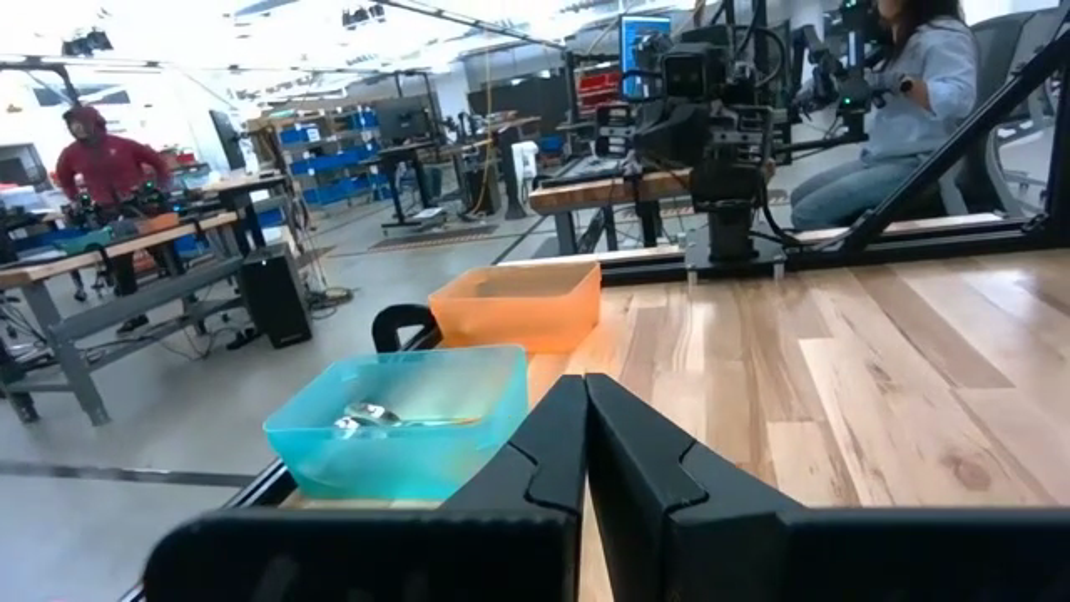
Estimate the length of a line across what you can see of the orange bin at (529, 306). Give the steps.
True size ≈ 19.1 cm
Edges: (432, 307), (599, 307)
Apparent size = 599 − 432 = 167 px
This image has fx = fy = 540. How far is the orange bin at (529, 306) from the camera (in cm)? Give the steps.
Depth = focal length × true size ÷ apparent size = 540 × 19.1 ÷ 167 = 61.8 cm
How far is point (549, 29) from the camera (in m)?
4.944
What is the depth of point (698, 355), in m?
0.527
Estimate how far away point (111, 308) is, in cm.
302.9
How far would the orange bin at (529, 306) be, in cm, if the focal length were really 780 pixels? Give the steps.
Depth = focal length × true size ÷ apparent size = 780 × 19.1 ÷ 167 = 89.2 cm
